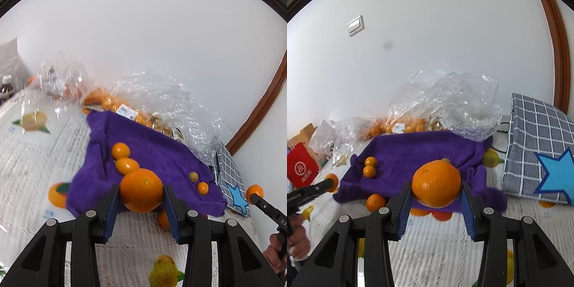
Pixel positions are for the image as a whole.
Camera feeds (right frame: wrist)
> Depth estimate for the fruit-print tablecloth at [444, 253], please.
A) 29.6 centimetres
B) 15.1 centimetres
B
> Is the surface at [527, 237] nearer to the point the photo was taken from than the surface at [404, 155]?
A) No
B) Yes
B
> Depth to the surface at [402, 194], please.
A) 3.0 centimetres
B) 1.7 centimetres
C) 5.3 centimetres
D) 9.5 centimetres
D
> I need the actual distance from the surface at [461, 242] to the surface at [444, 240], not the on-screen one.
2.8 centimetres
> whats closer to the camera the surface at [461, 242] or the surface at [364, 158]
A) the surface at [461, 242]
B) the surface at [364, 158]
A
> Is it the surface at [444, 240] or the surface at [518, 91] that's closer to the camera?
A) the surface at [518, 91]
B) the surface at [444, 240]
B
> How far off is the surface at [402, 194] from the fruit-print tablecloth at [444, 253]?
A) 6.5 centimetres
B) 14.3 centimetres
B
